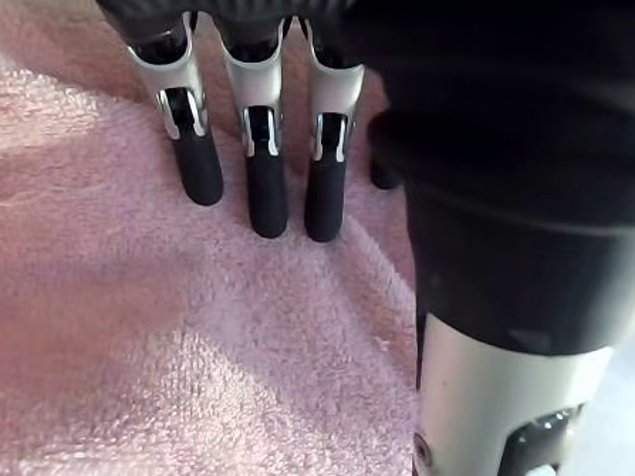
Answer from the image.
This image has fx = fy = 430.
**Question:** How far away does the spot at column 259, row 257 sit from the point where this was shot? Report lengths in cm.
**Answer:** 14.3 centimeters

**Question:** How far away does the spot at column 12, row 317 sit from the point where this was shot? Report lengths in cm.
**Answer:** 11.9 centimeters

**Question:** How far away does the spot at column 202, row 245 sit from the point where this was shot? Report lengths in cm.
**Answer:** 13.9 centimeters

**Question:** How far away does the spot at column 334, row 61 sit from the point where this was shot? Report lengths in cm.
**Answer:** 10.4 centimeters

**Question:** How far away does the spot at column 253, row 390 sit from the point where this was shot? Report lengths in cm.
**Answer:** 12.8 centimeters

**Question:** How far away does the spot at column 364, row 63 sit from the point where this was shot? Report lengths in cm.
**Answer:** 6.5 centimeters

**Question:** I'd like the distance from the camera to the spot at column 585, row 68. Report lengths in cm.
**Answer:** 4.5 centimeters

